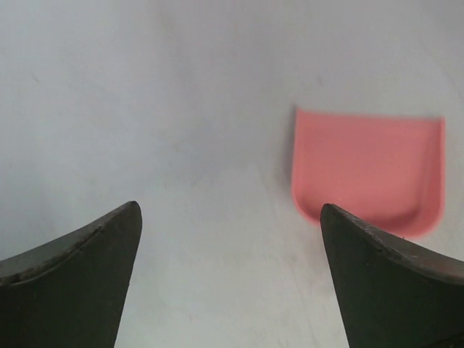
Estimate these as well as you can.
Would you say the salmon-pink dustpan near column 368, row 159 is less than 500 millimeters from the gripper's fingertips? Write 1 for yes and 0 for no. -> 1
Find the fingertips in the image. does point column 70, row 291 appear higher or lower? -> lower
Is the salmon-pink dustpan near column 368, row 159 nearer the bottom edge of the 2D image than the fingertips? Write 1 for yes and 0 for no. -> 0
